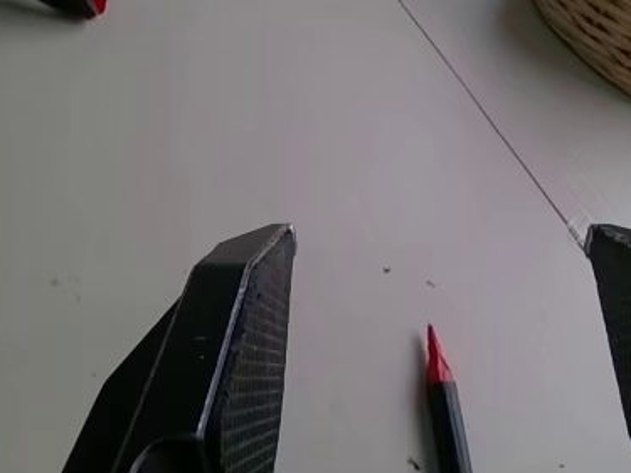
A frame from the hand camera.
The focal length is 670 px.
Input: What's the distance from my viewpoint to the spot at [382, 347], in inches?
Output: 10.8
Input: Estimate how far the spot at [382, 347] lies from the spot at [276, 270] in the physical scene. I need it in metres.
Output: 0.194
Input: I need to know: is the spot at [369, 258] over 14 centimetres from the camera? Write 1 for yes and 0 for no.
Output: 1
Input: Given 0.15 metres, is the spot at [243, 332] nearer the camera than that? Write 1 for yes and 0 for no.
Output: 1
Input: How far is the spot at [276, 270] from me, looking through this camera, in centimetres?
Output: 8.9
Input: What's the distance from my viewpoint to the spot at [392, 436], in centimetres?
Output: 25.2
